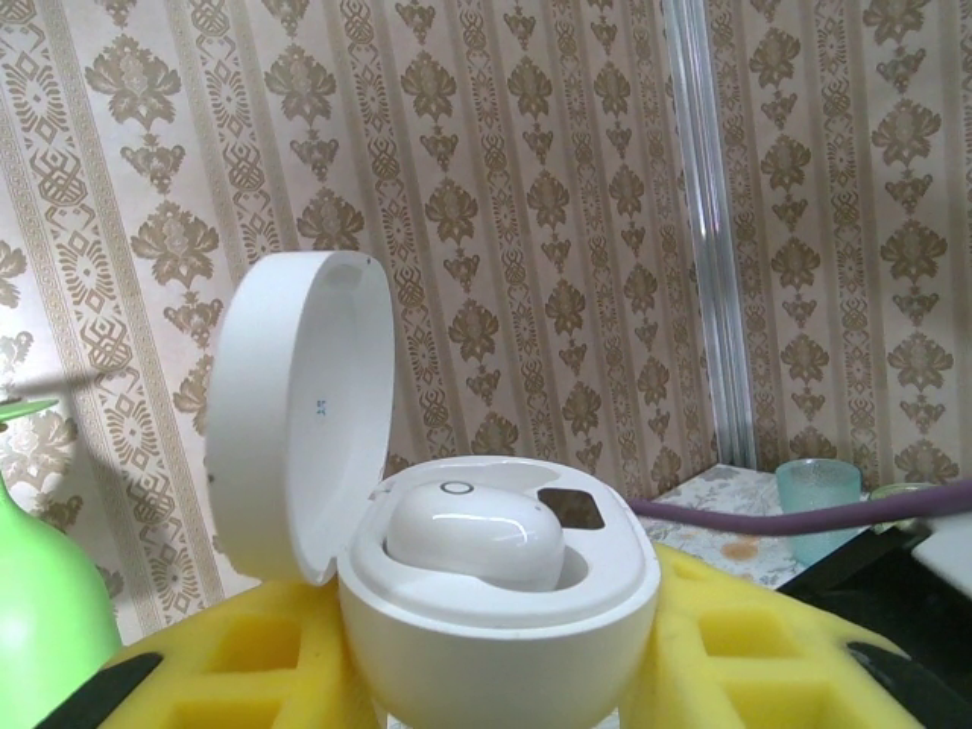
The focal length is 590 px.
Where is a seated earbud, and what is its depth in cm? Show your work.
Location: (474, 539)
Edge pixels: (392, 512), (563, 553)
Apparent size = sqrt((563 - 392)**2 + (553 - 512)**2) = 176 px
Physical size ~ 2.0 cm
Distance from the camera = focal length * physical size / apparent size = 590 * 2.0 / 176 = 6.7 cm
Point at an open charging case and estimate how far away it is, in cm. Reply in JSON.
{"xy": [486, 623], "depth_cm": 5.6}
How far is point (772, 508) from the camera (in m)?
0.751
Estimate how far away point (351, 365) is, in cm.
9.2
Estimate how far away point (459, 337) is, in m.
0.675
